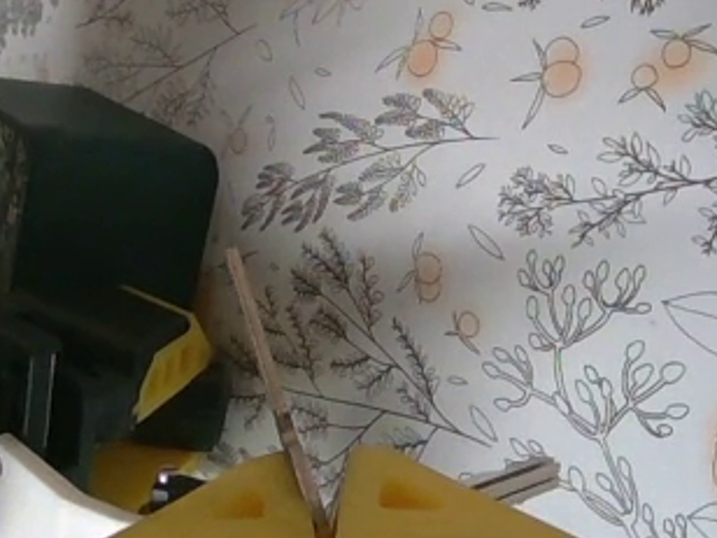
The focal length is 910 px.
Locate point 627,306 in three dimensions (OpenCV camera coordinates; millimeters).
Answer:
(62, 8, 217)

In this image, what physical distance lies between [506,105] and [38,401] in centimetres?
14.2

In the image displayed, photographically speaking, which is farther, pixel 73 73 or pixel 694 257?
pixel 73 73

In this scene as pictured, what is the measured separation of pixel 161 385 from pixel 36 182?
0.07 metres

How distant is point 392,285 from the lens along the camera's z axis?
0.27m

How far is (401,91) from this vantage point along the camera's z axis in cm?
26.6

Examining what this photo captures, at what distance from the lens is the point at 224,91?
12.98 inches

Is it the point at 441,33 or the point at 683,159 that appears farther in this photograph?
the point at 441,33

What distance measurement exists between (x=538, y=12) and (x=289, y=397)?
148mm

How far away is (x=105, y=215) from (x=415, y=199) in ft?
0.35

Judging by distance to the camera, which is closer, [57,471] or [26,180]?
[57,471]

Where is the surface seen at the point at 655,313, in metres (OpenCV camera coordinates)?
(0.067, 0.009, 0.212)

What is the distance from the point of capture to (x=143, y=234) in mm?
314

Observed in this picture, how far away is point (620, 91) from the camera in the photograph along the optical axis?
0.22 metres

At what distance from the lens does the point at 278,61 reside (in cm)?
30.7

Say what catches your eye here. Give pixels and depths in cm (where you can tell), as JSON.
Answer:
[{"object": "key", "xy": [261, 350]}, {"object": "black box", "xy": [59, 208], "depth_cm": 28.7}]

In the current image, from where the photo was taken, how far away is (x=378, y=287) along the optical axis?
27.5 centimetres

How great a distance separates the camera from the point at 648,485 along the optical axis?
0.22m
